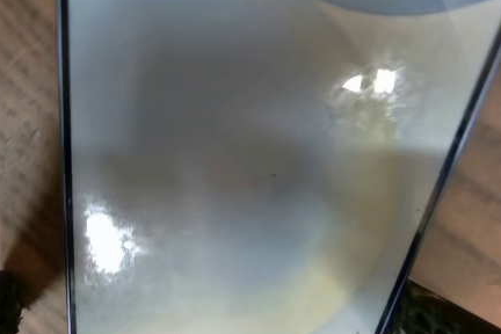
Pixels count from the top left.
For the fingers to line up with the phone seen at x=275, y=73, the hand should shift 0.015 m to the right.
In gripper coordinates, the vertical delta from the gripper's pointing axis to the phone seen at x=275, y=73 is 0.055 m up.
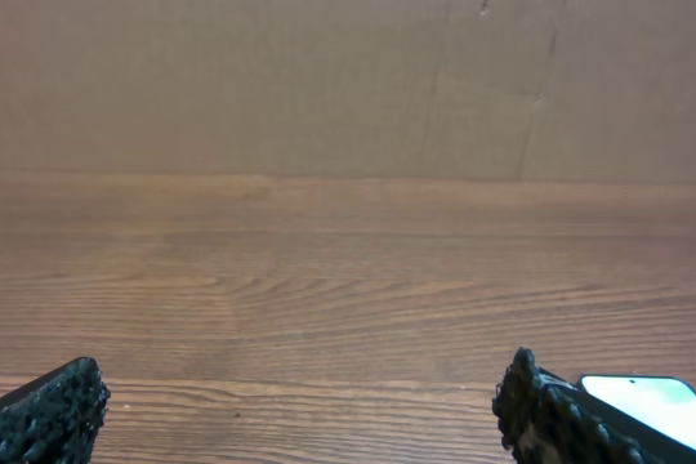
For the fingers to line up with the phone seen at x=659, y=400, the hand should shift 0.236 m to the right.
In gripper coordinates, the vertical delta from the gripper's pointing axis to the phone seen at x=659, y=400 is 0.152 m down.
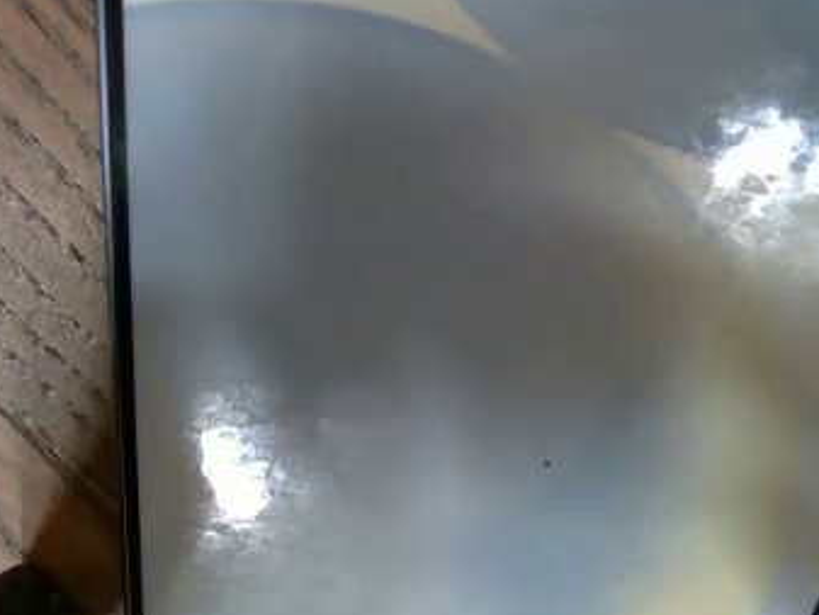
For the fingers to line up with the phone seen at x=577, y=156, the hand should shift 0.012 m to the right.
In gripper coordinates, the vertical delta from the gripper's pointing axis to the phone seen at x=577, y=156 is 0.055 m up.
